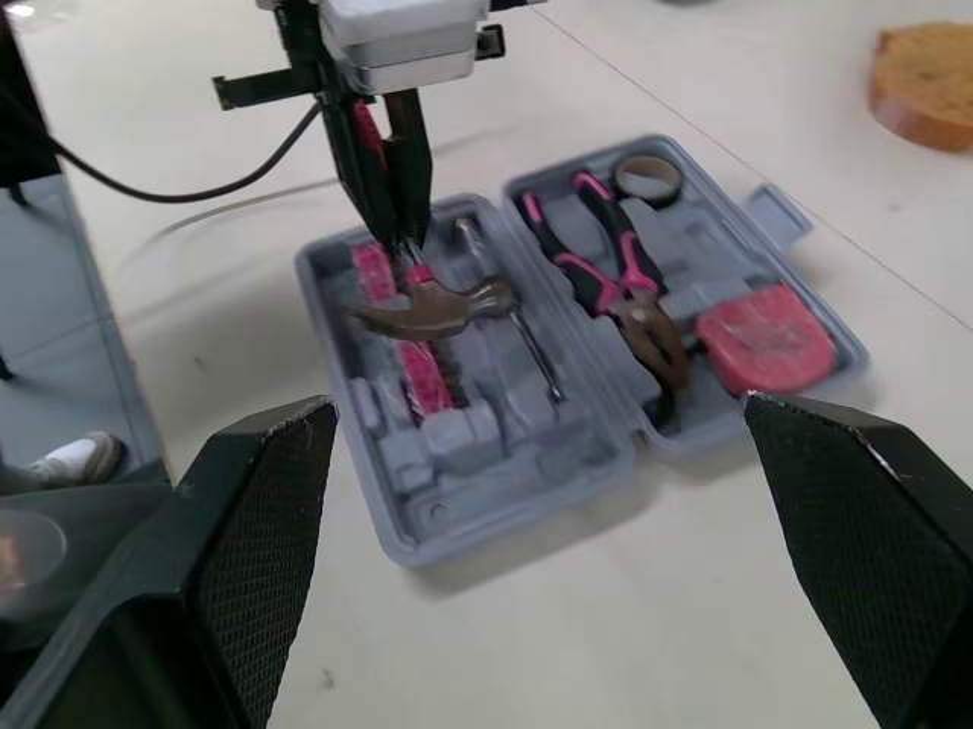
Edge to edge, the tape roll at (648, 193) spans 41 millimeters.
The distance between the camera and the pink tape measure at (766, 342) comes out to 290 millimeters.
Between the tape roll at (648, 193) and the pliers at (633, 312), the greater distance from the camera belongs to the tape roll.
